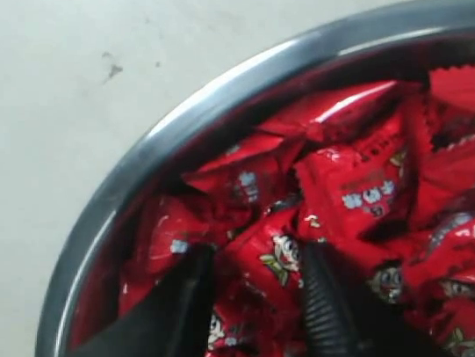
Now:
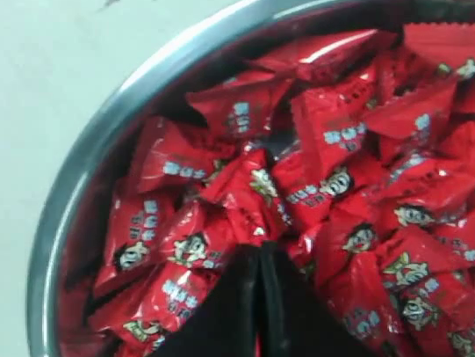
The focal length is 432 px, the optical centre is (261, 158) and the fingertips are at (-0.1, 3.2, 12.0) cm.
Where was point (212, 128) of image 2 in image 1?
[218, 201]
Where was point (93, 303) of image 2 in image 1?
out of view
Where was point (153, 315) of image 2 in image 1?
out of view
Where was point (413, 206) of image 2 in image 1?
[462, 282]
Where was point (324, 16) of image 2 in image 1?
[337, 70]
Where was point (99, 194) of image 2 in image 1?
[104, 281]
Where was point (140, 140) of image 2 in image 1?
[142, 220]
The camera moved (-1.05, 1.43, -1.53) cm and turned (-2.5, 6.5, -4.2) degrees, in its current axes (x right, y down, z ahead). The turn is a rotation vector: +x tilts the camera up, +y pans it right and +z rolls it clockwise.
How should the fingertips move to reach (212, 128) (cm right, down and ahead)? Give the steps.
Match in image 1: (218, 201)
Lens distortion: small
Corrected for the turn = (218, 201) rotated by (2.5, -6.5, 4.2) degrees = (166, 178)
Parallax in y = 178 - 128 = 50 px
Pixels from centre = 178 - 158 = 20 px
Depth = (focal length × move down - pixels from centre × move ahead) / parallax = (432 × 1.43 - 20 × (-1.53)) / 50 = (617.76 - (-30.6)) / 50 = 648.36 / 50 = 13.0 cm
Right of the camera = (x - centre x) × depth / focal length = (212 - 261) × 13.0 / 432 = -1.5 cm
Down from the camera = (y - centre y) × depth / focal length = (128 - 158) × 13.0 / 432 = -0.9 cm
Offset = (right, down, depth) - fingertips = (-1.5, -0.9, 13.0) - (-0.1, 3.2, 12.0) = (-1.4, -4.1, 1.0) cm
Between the fingers? no
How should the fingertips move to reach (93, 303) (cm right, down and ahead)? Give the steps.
Match in image 1: out of view, so can't triangulate
Depth ≈ 15.3 cm
Right of the camera = (x - centre x) × depth / focal length = (93 - 261) × 15.3 / 432 = -6.0 cm
Down from the camera = (y - centre y) × depth / focal length = (303 - 158) × 15.3 / 432 = 5.1 cm
Offset = (right, down, depth) - fingertips = (-6.0, 5.1, 15.3) - (-0.1, 3.2, 12.0) = (-5.9, 1.9, 3.3) cm
Between the fingers? no
